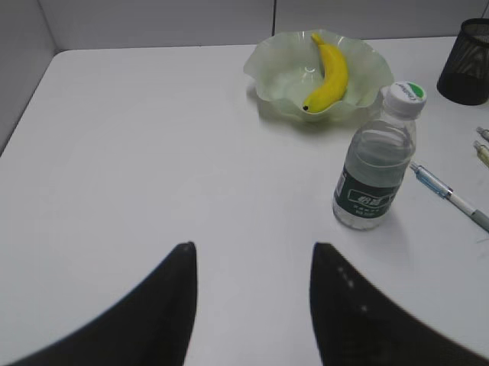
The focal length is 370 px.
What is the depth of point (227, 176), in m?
0.478
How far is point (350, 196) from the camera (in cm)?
38.7
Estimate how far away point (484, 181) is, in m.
0.471
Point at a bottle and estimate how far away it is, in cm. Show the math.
Pixel: (376, 164)
Opposite edges: (350, 142), (408, 166)
Size in pixels = √((408 − 350)² + (166 − 142)²) = 63 px
Actual size ≈ 5.6 cm
Depth = focal length × actual size ÷ size in pixels = 370 × 5.6 ÷ 63 = 32.9 cm
